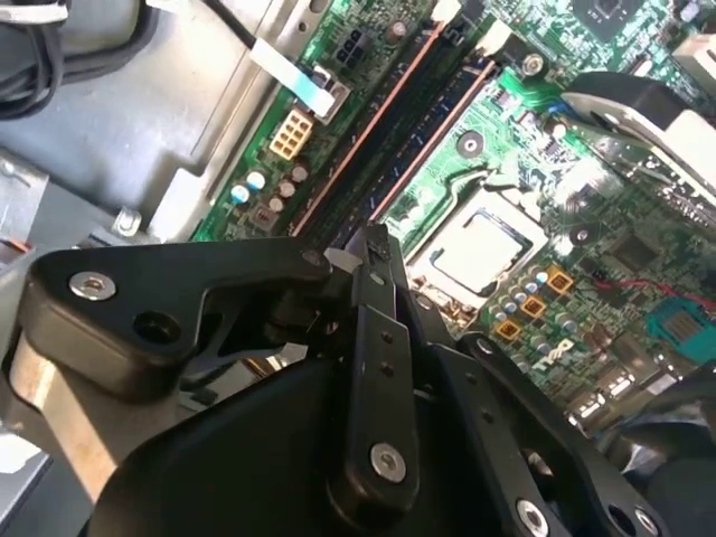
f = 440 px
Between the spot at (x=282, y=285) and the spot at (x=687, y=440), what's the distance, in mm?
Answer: 190 mm.
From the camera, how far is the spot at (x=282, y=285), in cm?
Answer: 10.1 cm.
